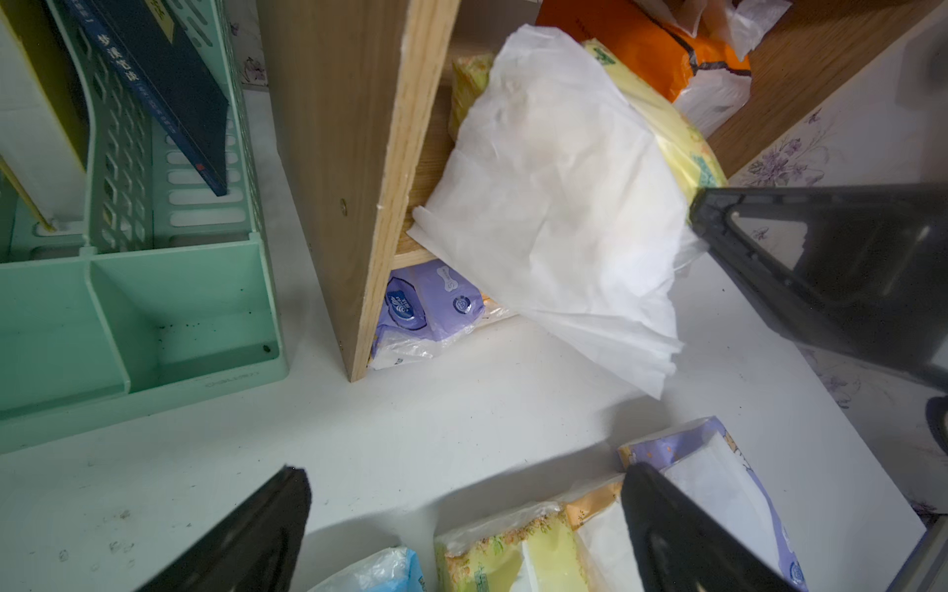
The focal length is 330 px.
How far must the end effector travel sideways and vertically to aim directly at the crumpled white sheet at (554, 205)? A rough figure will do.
Right 1 inch, up 2 inches.
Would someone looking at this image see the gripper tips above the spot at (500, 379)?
No.
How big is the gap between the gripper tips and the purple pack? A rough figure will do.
7 inches.
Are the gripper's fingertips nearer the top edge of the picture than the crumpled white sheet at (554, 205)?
No.
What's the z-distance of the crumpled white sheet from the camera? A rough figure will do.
5 inches.
